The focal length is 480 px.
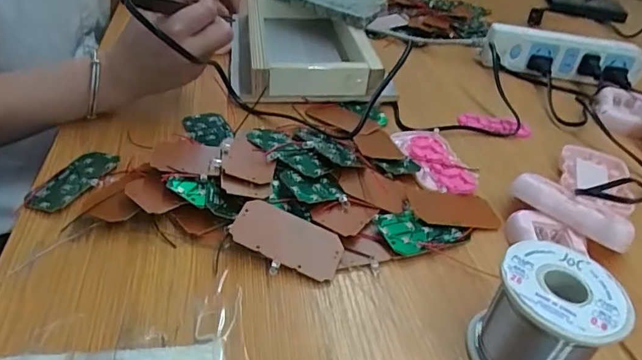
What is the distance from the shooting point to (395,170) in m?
0.40

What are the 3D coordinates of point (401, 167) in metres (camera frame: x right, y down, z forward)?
(0.067, -0.011, 0.406)

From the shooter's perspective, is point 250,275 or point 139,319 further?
point 250,275

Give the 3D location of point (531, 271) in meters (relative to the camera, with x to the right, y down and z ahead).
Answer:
(0.110, 0.047, 0.259)

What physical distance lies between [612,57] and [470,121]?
0.827 feet

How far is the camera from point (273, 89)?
0.49m

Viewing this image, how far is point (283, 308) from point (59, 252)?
15.1 cm

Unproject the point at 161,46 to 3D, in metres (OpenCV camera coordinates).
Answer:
(-0.138, -0.115, 0.402)

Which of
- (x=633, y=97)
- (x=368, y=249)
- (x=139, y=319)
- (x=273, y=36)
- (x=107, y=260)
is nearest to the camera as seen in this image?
(x=139, y=319)

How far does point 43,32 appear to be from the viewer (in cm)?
45.6

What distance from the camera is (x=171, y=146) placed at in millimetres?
372

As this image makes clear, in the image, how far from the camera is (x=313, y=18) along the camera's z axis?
2.166 ft

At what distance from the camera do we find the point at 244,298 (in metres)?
0.30

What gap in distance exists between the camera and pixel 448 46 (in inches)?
26.24

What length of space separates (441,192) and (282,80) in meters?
0.20

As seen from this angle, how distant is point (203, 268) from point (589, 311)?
0.22 metres

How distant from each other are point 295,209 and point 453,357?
0.14 m

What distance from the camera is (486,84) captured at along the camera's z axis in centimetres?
66.5

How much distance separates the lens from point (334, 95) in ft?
1.64

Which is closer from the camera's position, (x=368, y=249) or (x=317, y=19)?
(x=368, y=249)

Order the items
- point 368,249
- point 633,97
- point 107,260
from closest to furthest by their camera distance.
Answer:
point 107,260 < point 368,249 < point 633,97

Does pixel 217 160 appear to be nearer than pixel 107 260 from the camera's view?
No

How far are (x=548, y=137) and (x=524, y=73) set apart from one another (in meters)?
0.16
